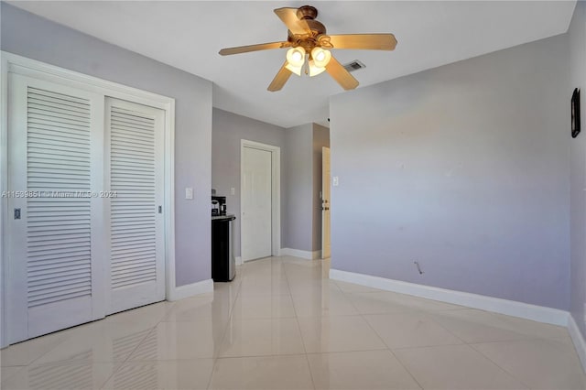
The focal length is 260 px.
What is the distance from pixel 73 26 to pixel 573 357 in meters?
4.48

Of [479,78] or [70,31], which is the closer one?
[70,31]

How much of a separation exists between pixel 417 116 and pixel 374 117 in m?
0.51

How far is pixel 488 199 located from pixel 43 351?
3.88 metres

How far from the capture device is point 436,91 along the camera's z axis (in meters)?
2.86

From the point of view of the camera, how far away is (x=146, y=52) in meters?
2.55

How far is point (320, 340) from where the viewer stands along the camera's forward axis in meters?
2.03

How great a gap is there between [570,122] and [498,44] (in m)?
0.91

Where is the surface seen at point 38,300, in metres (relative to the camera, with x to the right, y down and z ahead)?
(-1.98, 0.82, 2.06)

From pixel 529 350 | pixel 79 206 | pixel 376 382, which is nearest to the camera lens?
pixel 376 382

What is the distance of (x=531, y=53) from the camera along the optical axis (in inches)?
93.5

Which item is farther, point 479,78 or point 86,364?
point 479,78

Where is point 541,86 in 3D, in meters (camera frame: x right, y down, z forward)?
(2.19, -0.96, 2.33)

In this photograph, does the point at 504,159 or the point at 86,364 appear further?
the point at 504,159

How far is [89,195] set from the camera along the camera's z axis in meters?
2.32

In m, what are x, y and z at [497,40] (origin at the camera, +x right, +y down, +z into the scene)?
(1.82, -1.37, 2.35)

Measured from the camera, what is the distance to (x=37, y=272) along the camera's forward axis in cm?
206

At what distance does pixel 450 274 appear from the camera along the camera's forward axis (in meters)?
2.77

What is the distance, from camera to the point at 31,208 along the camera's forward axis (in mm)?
2035

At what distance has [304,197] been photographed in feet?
16.1

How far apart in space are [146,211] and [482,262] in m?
3.40

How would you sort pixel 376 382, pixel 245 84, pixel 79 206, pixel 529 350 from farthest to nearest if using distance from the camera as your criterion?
pixel 245 84 > pixel 79 206 > pixel 529 350 > pixel 376 382

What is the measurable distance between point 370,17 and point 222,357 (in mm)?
2708
